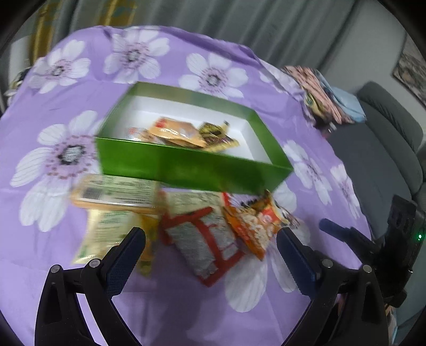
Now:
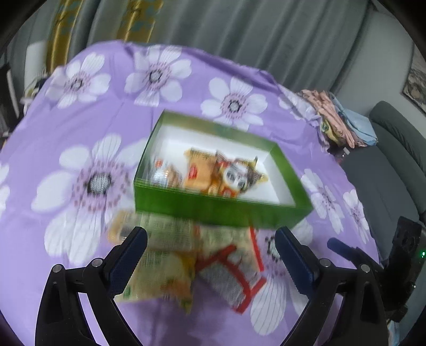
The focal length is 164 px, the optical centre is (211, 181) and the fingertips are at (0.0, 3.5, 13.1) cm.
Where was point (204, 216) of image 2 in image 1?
[172, 175]
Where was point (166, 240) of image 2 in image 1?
[126, 197]
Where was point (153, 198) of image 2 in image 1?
[118, 157]
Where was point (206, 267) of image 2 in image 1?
[172, 228]
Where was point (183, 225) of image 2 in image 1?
[148, 182]
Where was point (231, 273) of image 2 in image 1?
[199, 236]
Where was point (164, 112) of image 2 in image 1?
[137, 83]
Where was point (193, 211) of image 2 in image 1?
[160, 169]
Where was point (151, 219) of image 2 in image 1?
[116, 179]
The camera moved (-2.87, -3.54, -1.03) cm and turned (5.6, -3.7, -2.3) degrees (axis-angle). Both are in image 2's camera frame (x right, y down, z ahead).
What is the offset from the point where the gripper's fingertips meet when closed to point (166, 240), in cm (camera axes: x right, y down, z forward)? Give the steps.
In image 1: (126, 197)
Lens distortion: too large to triangulate
Depth ≈ 16.6 cm
Right of the camera ≈ -4.9 cm
Down from the camera ≈ 6.4 cm
Offset = (right, down, depth) − fingertips = (-4.9, 6.4, 16.6) − (0.0, 3.5, 13.1) = (-4.9, 2.9, 3.5) cm
Between the fingers? no
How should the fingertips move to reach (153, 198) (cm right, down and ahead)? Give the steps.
In image 1: (118, 157)
Lens distortion: too large to triangulate
Depth ≈ 17.5 cm
Right of the camera ≈ -6.5 cm
Down from the camera ≈ 1.8 cm
Offset = (right, down, depth) − fingertips = (-6.5, 1.8, 17.5) − (0.0, 3.5, 13.1) = (-6.5, -1.7, 4.4) cm
Between the fingers? no
